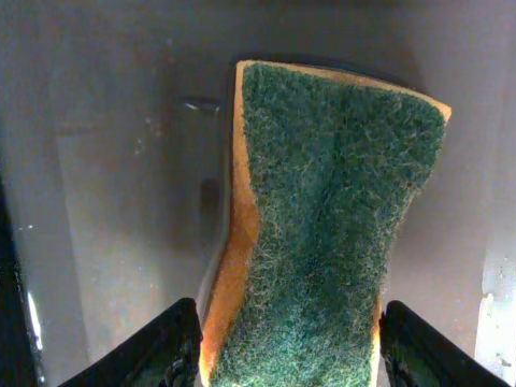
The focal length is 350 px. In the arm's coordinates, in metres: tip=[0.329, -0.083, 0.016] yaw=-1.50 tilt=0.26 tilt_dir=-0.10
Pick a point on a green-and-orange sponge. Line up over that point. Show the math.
Green-and-orange sponge: pixel (320, 216)
Where the gripper would land: (286, 317)
Error right in the image ≈ 0.008 m
Error up in the image ≈ 0.030 m
Image right, in the arm's axes = (cos(yaw), sin(yaw)) = (cos(-1.50), sin(-1.50)) = (0.071, -0.997)
Image up, in the arm's axes = (-sin(yaw), cos(yaw)) = (0.997, 0.071)
Move = error right × image right + error up × image up = 0.008 × (0.071, -0.997) + 0.030 × (0.997, 0.071) = (0.030, -0.006) m
New position = tip + move = (0.329, -0.083) + (0.030, -0.006) = (0.359, -0.089) m
Length of the move = √(0.030² + (-0.006)²) = 0.031 m
Lined up to begin with (within 0.02 m)? 0.031 ≥ 0.02, so no
